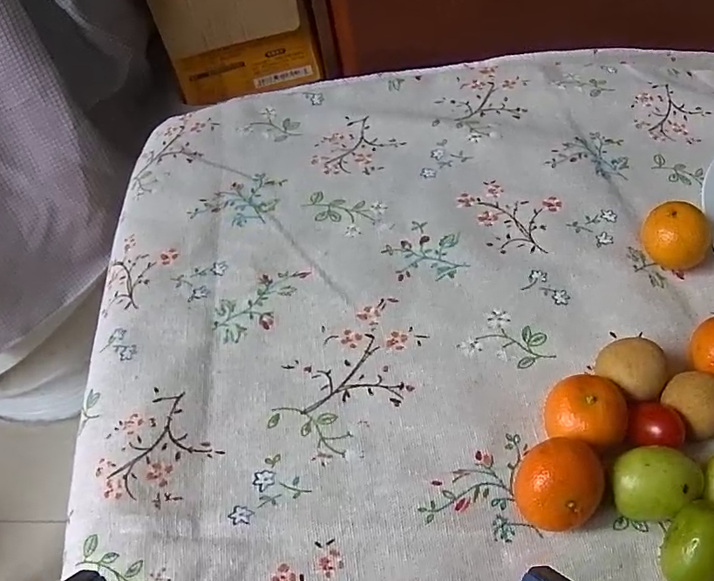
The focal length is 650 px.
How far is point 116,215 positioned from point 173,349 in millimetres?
324

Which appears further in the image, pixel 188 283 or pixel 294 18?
pixel 294 18

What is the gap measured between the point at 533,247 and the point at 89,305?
0.467 metres

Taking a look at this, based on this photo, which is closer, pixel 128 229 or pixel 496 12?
pixel 128 229

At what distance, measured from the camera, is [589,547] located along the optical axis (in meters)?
0.209

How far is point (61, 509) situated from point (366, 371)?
0.498 meters

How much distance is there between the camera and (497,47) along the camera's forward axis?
428 mm

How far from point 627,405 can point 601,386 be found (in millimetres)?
18

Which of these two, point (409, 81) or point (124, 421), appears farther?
point (409, 81)

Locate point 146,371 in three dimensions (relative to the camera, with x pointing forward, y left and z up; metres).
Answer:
(0.282, 0.095, -0.035)

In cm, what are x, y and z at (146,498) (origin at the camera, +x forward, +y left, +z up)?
(23.7, 8.3, -8.0)

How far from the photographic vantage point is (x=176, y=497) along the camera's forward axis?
0.238 meters

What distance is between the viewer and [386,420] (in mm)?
256

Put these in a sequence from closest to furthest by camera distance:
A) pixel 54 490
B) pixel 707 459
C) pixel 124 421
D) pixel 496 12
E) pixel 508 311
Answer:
pixel 707 459 < pixel 124 421 < pixel 508 311 < pixel 496 12 < pixel 54 490

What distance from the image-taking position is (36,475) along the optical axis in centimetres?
64.1

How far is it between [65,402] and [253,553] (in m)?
0.538

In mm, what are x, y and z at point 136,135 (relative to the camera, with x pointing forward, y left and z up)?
(580, 203, 152)

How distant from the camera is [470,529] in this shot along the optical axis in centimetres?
22.0

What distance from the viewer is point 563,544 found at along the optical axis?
0.211m

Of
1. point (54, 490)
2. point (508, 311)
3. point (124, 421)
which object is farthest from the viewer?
point (54, 490)

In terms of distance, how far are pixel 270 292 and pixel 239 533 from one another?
4.85 inches

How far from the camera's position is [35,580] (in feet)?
1.813

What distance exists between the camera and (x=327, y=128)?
0.401m
